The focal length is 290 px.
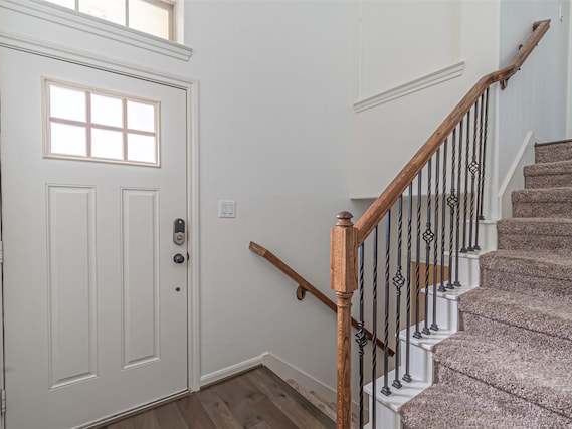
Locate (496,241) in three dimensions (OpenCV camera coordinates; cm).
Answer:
(131, 17, 183)

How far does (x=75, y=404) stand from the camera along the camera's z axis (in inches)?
58.9

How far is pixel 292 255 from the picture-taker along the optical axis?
2351mm

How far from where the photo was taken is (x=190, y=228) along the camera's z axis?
183 cm

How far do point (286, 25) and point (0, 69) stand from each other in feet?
6.07

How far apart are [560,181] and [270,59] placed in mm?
2213

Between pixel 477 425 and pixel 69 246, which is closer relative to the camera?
pixel 477 425

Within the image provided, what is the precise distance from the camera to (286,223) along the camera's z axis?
2317 mm

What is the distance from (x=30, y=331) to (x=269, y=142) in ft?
5.89

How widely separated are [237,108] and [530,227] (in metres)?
1.97

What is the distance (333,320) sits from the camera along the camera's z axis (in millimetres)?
2640

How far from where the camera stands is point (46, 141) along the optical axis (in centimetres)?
143

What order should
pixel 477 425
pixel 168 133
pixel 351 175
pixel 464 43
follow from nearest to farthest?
pixel 477 425 < pixel 168 133 < pixel 464 43 < pixel 351 175

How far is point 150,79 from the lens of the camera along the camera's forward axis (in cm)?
170

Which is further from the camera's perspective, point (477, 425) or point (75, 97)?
point (75, 97)

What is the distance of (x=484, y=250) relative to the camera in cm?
181

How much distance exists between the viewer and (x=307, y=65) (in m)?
2.44

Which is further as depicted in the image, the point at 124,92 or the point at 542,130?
the point at 542,130

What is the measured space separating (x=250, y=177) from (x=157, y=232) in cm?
75

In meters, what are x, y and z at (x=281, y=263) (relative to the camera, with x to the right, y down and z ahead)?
(-0.03, 0.37, 2.18)

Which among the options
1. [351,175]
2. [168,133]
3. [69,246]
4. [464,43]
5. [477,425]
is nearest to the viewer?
[477,425]

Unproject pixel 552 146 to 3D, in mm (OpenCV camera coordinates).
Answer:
(2013, -517, 2222)

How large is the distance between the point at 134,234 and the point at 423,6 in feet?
9.10
